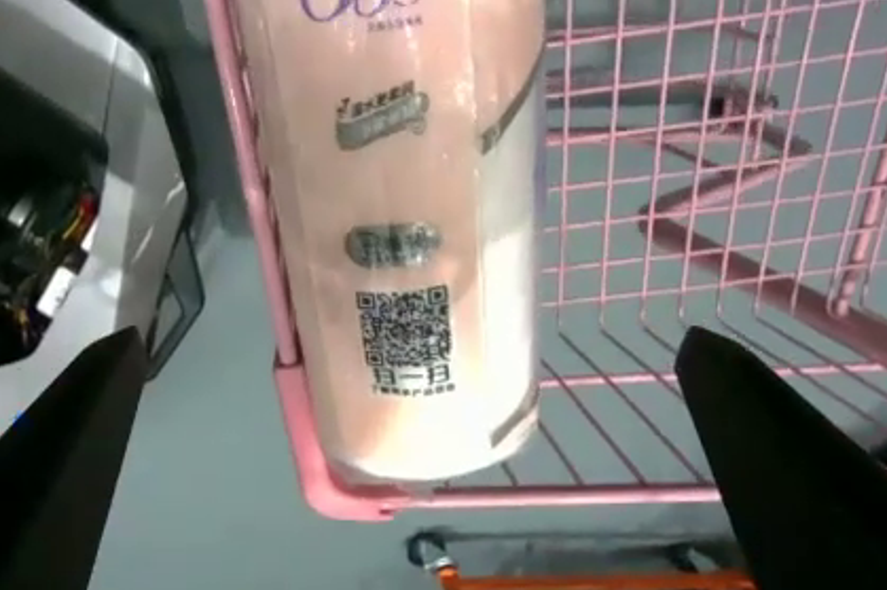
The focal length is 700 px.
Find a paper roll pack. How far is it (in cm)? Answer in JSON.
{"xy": [390, 77], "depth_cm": 17.0}
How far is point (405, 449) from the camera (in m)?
0.236
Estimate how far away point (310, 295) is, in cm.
21.7
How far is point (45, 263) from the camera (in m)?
0.808
